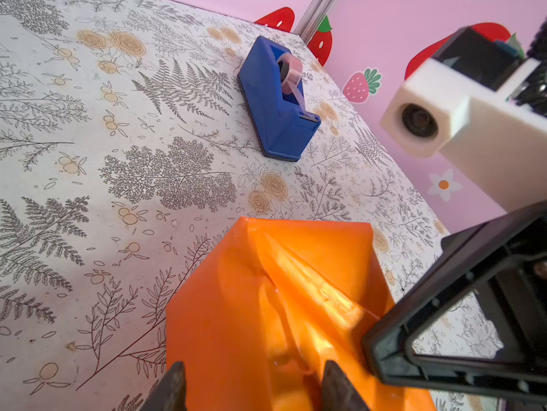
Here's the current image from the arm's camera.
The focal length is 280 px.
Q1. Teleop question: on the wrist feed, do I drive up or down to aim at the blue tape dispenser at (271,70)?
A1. Up

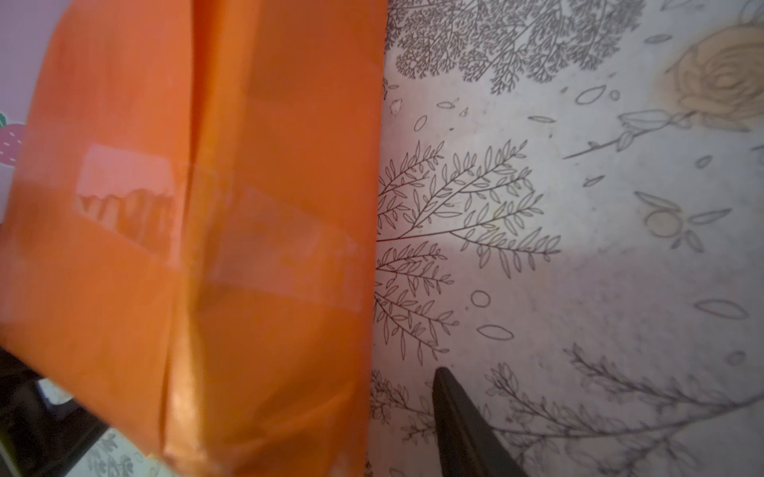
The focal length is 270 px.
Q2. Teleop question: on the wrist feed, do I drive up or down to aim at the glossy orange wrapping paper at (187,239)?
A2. Up

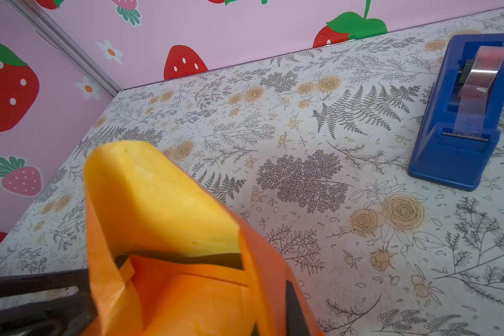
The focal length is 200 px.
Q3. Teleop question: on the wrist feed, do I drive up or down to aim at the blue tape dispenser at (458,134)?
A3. Up

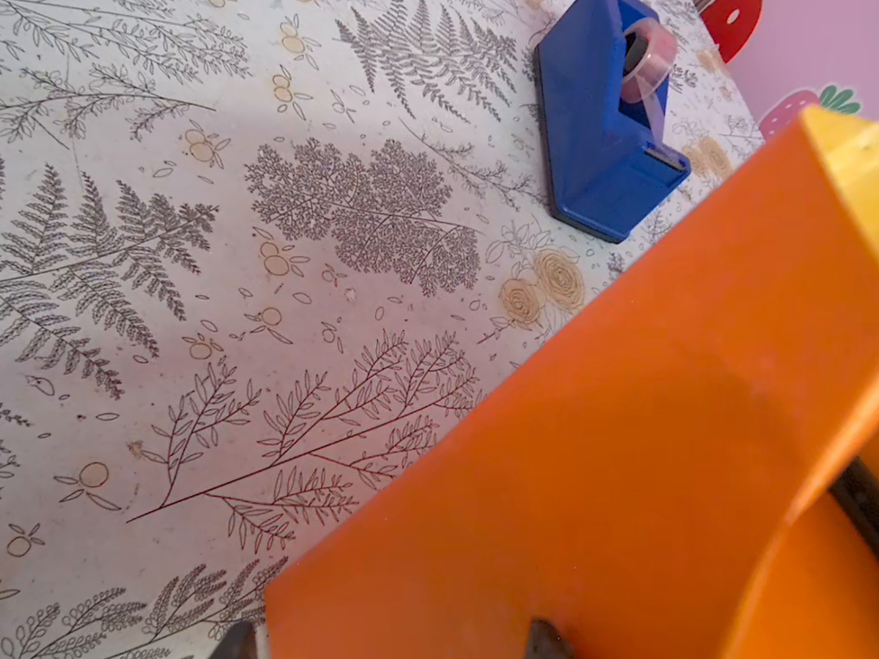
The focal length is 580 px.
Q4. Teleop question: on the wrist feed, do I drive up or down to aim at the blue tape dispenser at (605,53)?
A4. Up

